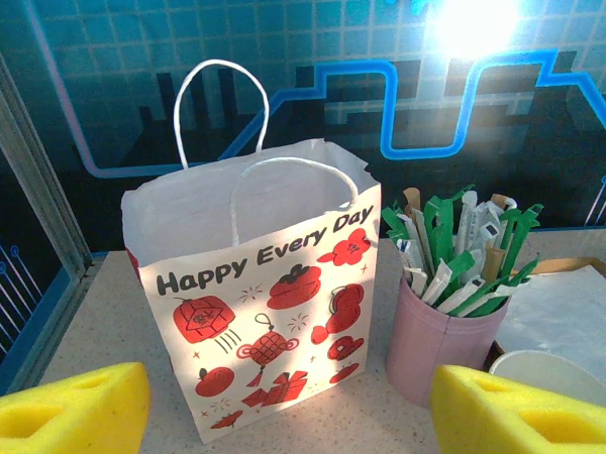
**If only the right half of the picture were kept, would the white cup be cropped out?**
no

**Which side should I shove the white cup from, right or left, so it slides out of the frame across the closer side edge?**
left

